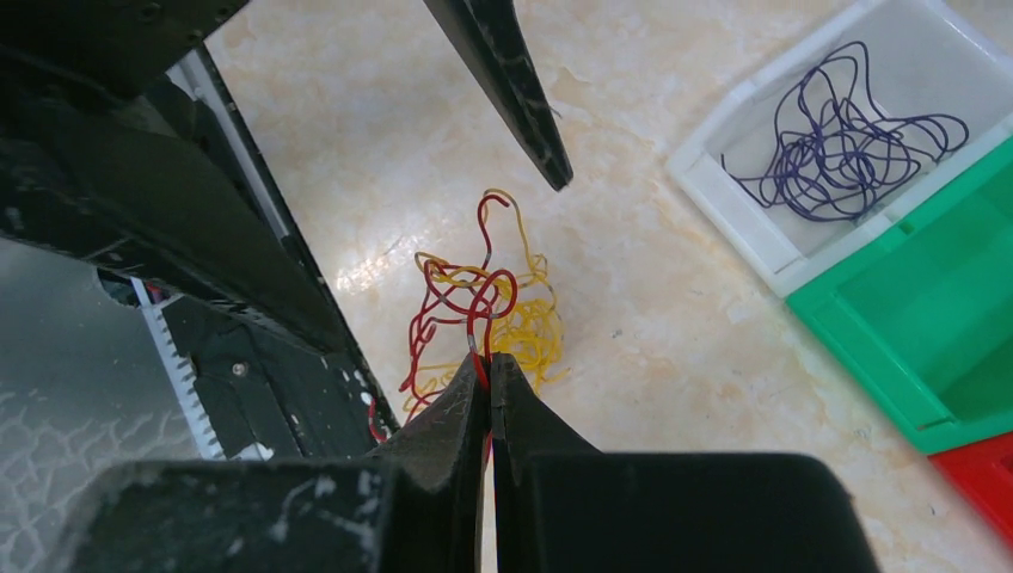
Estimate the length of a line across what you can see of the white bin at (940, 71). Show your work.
Physical size ≈ 12.1 cm
Edges: (791, 49), (912, 209)
Apparent size = √((912 - 791)² + (209 - 49)²) = 201 px
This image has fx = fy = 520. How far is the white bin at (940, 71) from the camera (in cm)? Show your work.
Distance = focal length · physical size / apparent size = 520 · 12.1 / 201 = 31.3 cm
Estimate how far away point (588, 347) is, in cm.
36.8
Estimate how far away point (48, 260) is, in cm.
41.9
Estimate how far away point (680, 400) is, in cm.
35.4
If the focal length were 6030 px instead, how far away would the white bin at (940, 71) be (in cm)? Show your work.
Distance = focal length · physical size / apparent size = 6030 · 12.1 / 201 = 363.0 cm
